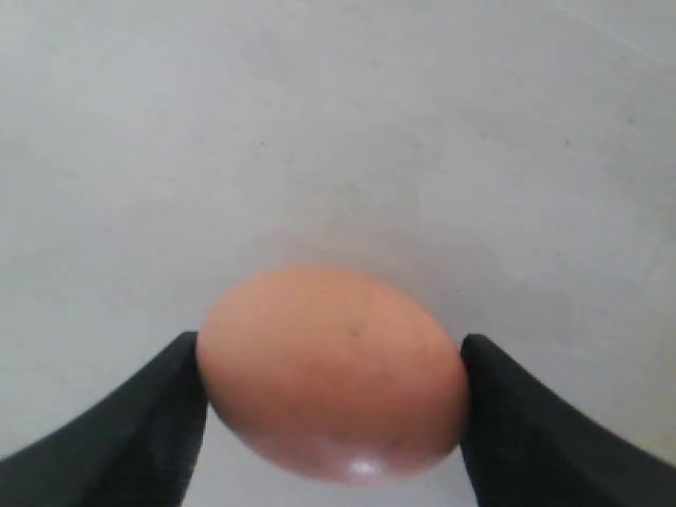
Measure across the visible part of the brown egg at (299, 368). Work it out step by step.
Actual span ~ 5.4 cm
Edge pixels: (198, 352), (468, 396)
Apparent span = sqrt((468 - 198)**2 + (396 - 352)**2) = 274 px
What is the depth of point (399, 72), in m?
0.130
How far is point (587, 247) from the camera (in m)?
0.131
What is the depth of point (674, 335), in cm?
13.1
